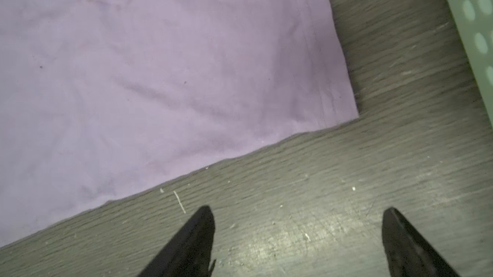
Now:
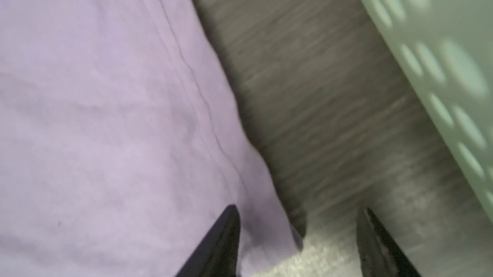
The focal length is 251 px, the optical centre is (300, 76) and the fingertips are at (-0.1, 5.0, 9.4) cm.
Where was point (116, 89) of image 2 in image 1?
out of view
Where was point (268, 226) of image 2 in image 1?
[338, 99]
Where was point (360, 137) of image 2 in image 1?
[411, 46]
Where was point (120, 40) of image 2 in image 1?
out of view
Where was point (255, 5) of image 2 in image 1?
out of view
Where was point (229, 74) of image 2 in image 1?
out of view
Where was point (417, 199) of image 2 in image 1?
[443, 95]
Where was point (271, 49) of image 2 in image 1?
out of view
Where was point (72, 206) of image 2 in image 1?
[197, 71]
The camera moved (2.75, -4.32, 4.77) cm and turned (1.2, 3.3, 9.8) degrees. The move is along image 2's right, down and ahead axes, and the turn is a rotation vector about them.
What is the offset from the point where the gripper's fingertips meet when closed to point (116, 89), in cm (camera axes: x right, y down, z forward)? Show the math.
In image 1: out of view, so can't triangulate
Depth ≈ 10.5 cm
Right of the camera = (x − centre x) × depth ÷ focal length = (116 − 300) × 10.5 ÷ 251 = -7.7 cm
Down from the camera = (y − centre y) × depth ÷ focal length = (89 − 76) × 10.5 ÷ 251 = 0.5 cm
From the fingertips = (right, down, depth) − fingertips = (-7.7, 0.5, 10.5) − (-0.1, 5.0, 9.4) = (-7.6, -4.5, 1.1) cm
Between the fingers? no
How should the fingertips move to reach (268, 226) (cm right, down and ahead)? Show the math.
In image 1: (338, 99)
Lens distortion: small
Without the rotation = (338, 99) rotated by (-1.2, -3.3, -9.8) degrees = (327, 99)
Parallax in y = 99 − 226 = -127 px
Pixels from centre = 99 − 76 = 23 px
Depth = (focal length × move down − pixels from centre × move ahead) ÷ parallax = (251 × (-4.32) − 23 × 4.77) ÷ (-127) = (-1084.32 − 109.71) ÷ (-127) = -1194.03 ÷ (-127) = 9.4 cm
Right of the camera ≈ -1.2 cm
Down from the camera ≈ 5.3 cm
From the fingertips = (right, down, depth) − fingertips = (-1.2, 5.3, 9.4) − (-0.1, 5.0, 9.4) = (-1.1, 0.3, 0.0) cm
Between the fingers? yes
